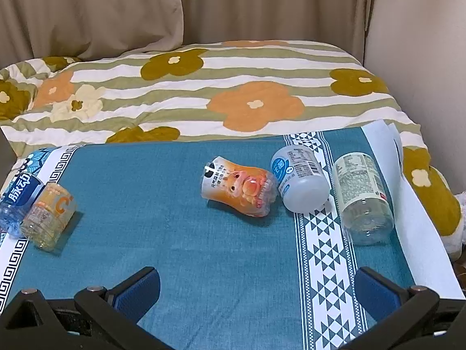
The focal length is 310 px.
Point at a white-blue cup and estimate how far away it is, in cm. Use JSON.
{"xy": [299, 178], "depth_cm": 36.1}
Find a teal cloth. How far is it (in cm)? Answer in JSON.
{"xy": [176, 232], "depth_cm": 38.2}
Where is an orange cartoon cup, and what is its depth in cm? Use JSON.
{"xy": [240, 187], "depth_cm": 36.1}
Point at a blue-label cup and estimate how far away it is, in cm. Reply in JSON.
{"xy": [18, 201], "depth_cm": 34.9}
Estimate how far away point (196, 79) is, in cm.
103.3
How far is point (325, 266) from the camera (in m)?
0.345
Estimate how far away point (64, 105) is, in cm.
101.1
